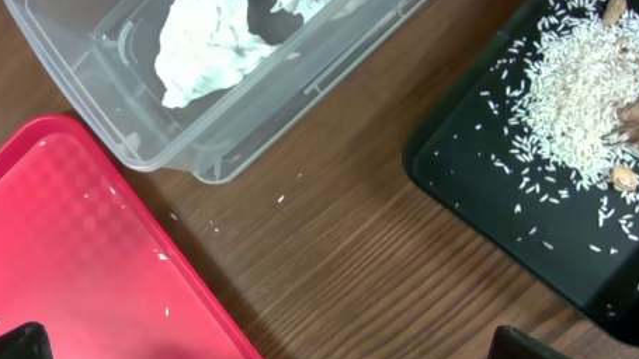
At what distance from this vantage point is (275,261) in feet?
1.139

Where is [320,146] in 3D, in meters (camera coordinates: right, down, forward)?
(0.000, -0.025, 0.354)

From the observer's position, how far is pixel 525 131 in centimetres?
33.6

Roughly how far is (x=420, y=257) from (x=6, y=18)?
1.431ft

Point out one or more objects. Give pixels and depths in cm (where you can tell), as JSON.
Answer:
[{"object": "black bin", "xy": [483, 195], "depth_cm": 33.5}, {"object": "clear tub", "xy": [90, 34]}]

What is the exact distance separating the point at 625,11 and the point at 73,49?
40.3 cm

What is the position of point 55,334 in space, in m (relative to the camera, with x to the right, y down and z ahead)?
(-0.222, 0.131, 0.360)

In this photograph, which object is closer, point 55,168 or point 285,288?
point 285,288

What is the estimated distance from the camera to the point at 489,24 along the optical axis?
35.1 centimetres

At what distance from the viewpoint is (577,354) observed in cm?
31.8

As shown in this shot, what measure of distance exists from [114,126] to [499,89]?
267 mm

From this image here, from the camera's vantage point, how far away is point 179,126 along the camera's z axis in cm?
36.7

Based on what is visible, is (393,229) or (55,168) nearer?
(393,229)

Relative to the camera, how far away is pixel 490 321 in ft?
1.069

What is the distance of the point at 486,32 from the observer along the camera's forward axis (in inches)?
13.81

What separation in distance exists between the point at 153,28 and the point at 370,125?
0.670 feet

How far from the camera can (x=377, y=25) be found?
1.159 ft
